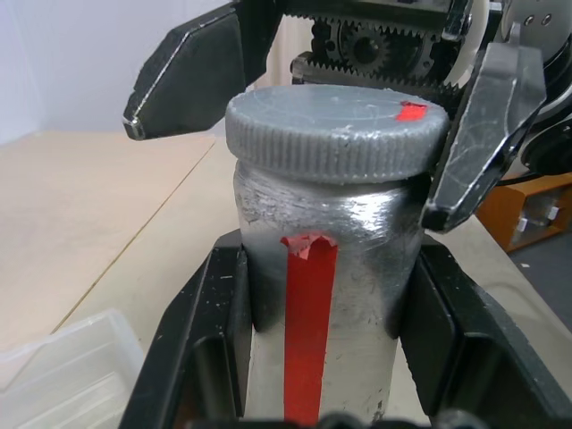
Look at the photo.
Q1. What's the z-distance of point (286, 118) from the camera?
Options: 1.3 centimetres | 6.4 centimetres | 14.0 centimetres | 2.9 centimetres
A1. 6.4 centimetres

Q2. Give me the depth of point (512, 133).
Options: 3.8 centimetres | 5.9 centimetres
A2. 5.9 centimetres

Q3. How far into the scene is point (516, 329), counting from the camera?
Options: 10.4 centimetres | 2.2 centimetres | 3.7 centimetres | 6.2 centimetres
A3. 6.2 centimetres

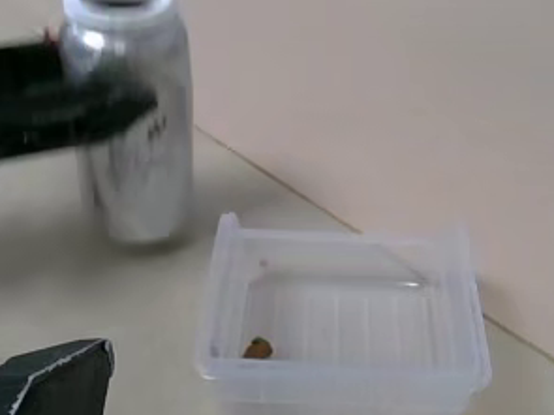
Q4. What's the z-distance of point (231, 145) from the camera?
Options: 44.0 centimetres | 93.4 centimetres | 198.2 centimetres | 20.7 centimetres
A4. 44.0 centimetres

Q5. Give me the depth of point (85, 188).
Options: 7.7 centimetres | 12.7 centimetres | 20.9 centimetres | 34.6 centimetres
A5. 34.6 centimetres

Q6. How far into the scene is point (21, 44), counting from the camera?
Options: 30.8 centimetres | 15.3 centimetres
A6. 30.8 centimetres

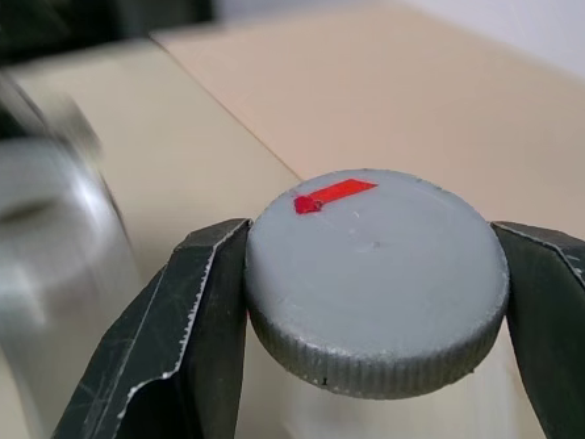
Q7. What's the z-distance of point (405, 179) from the camera?
Options: 21.6 centimetres | 11.1 centimetres | 5.7 centimetres
A7. 11.1 centimetres

Q8. Give me the depth of point (454, 316).
Options: 5.3 centimetres | 8.1 centimetres
A8. 8.1 centimetres

Q9. How far into the scene is point (402, 377), counting from the camera?
Options: 4.8 centimetres | 7.7 centimetres | 1.9 centimetres | 3.0 centimetres
A9. 7.7 centimetres

